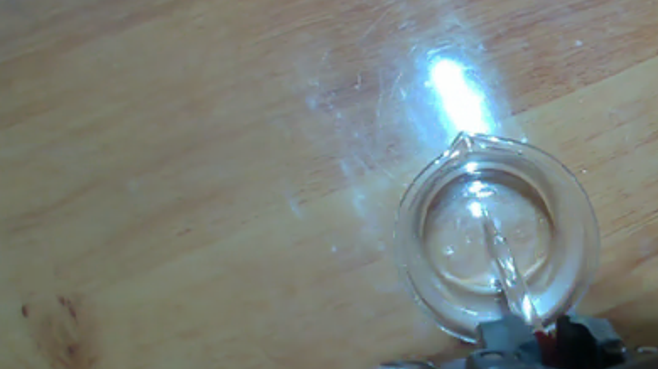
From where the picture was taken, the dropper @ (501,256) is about 34.7cm away.
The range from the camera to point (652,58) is 33.9cm.
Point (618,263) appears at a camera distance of 33.8cm.
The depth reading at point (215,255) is 36.9cm.
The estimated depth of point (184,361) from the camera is 36.9cm.
